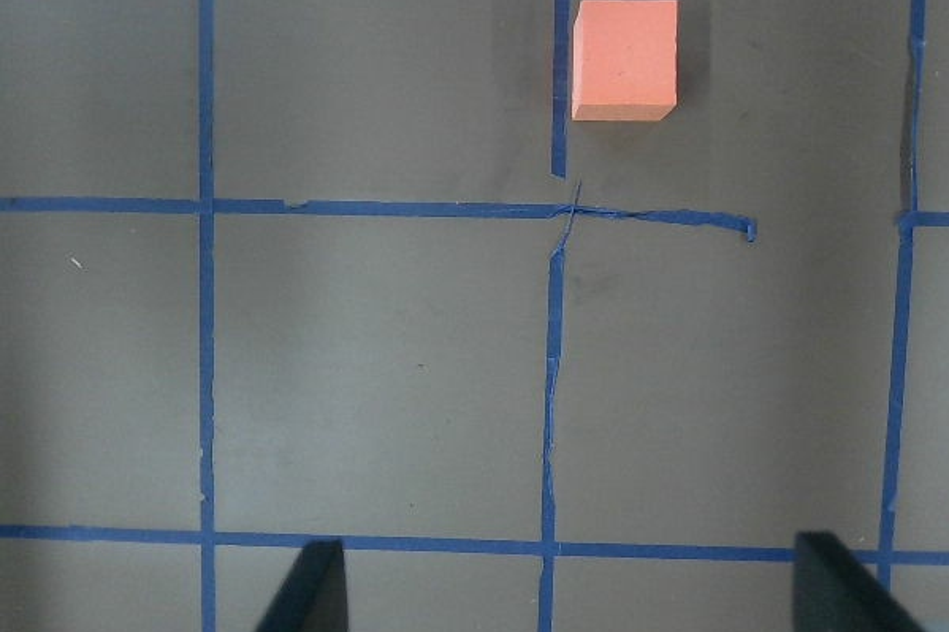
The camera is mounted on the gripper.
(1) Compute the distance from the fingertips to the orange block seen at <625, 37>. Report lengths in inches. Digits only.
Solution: 13.5
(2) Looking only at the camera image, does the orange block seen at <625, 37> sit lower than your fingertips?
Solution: no
